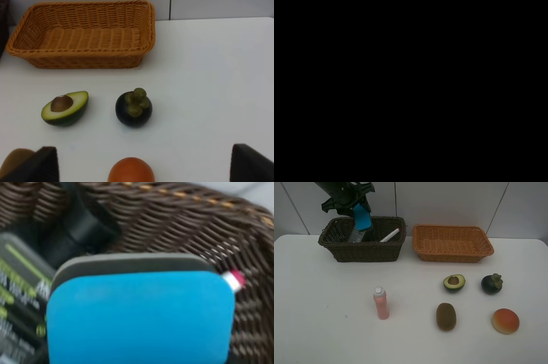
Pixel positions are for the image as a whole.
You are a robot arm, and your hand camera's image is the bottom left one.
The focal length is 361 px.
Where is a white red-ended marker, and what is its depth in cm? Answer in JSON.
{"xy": [234, 280], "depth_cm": 25.9}
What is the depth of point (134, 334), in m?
0.101
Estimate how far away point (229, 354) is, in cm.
11.4
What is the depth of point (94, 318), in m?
0.098
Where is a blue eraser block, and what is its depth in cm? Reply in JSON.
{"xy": [138, 338], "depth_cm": 10.2}
